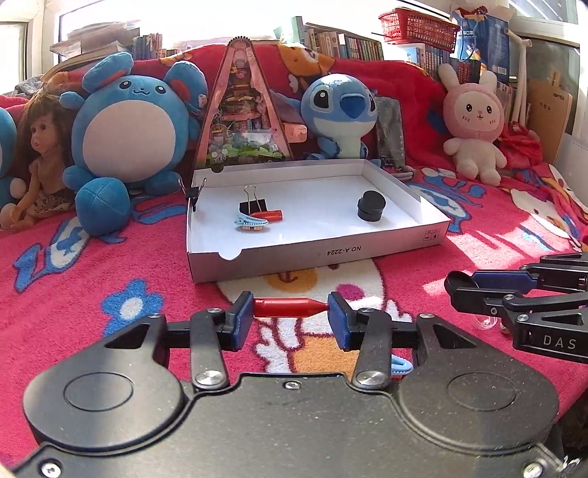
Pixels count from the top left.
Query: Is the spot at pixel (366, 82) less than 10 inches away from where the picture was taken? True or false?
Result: False
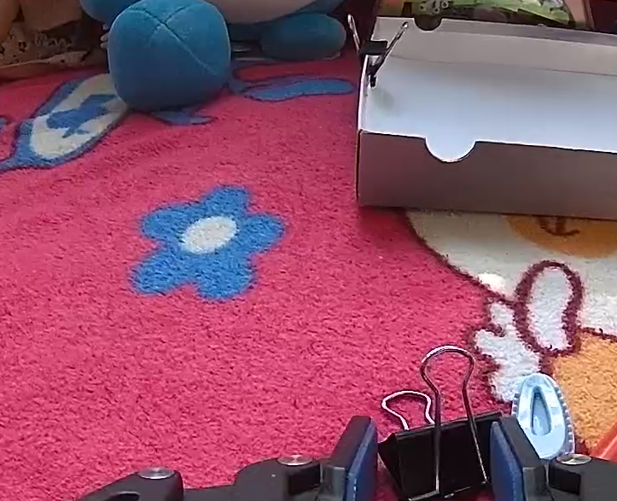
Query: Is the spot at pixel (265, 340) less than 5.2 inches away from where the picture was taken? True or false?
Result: False
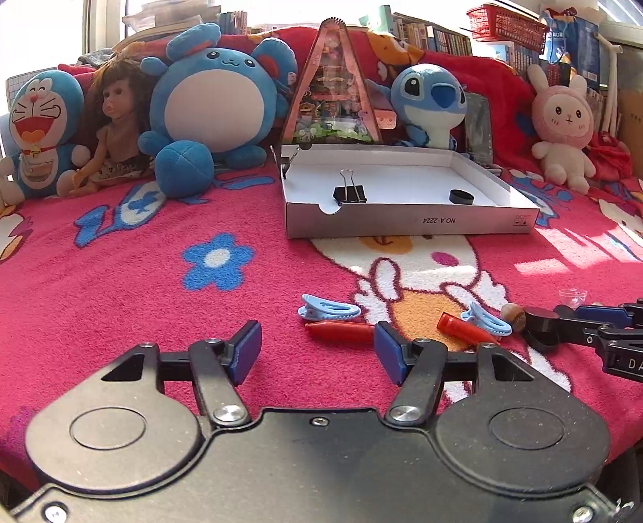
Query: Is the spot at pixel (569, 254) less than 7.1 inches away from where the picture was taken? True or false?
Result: False
